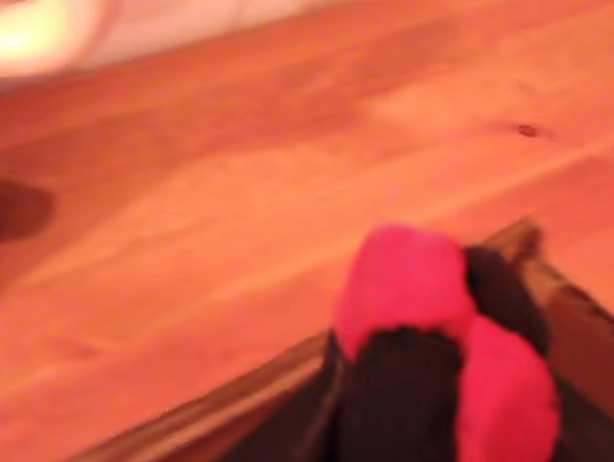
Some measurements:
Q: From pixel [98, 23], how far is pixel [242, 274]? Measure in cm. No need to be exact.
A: 14 cm
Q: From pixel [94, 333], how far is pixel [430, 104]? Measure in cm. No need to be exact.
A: 22 cm
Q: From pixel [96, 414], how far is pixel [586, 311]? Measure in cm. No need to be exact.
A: 23 cm
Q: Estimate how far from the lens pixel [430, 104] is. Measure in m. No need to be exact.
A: 0.50 m
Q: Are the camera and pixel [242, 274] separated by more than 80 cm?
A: nope
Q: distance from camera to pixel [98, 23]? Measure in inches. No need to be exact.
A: 13 in
